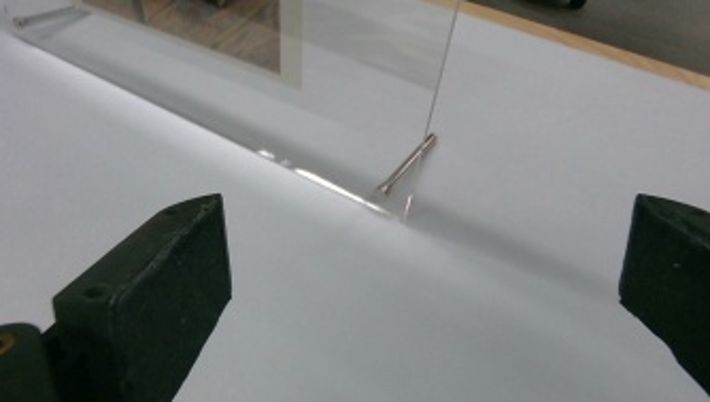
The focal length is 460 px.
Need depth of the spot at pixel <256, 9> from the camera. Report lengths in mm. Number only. 240
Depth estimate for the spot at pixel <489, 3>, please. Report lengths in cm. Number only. 164.2
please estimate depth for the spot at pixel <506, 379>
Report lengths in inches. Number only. 7.7
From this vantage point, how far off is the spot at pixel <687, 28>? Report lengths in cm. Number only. 155.9
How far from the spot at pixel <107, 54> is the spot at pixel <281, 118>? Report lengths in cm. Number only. 13.9
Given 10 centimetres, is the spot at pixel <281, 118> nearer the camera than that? no
